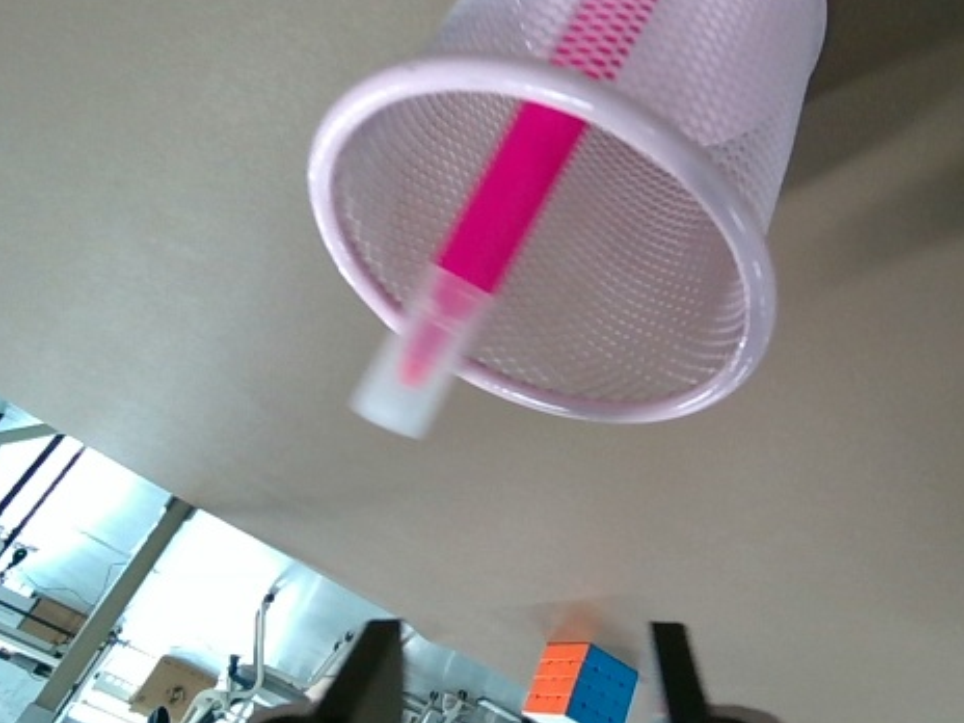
Only counting the approach direction, the pink cup seen at (591, 165) is forward of the fingertip plane by six centimetres.
Aiming the tool tip at the pink cup seen at (591, 165) without moving forward requires one centimetre right and eleven centimetres up.
